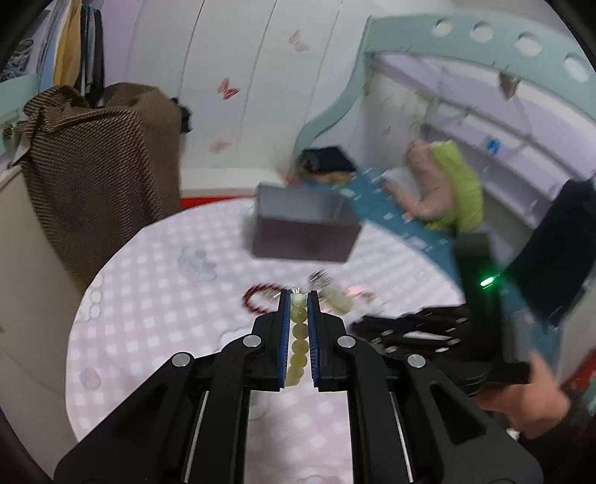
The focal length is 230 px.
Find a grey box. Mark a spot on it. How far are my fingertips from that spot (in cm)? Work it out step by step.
Where the fingertips would meet: at (298, 299), depth ≈ 13.1 cm
Grey box: at (298, 222), depth ≈ 27.6 cm
Forward = object depth − fingertip depth = 27.6 − 13.1 = 14.5 cm
Right of the fingertips ≈ 0.1 cm
Down from the fingertips ≈ -5.5 cm
Straight-line distance = √(forward² + right² + down²) = √(14.5² + 0.1² + (-5.5)²) = 15.5 cm
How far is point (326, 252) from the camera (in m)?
0.314
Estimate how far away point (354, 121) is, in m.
1.439
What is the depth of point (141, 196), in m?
0.509
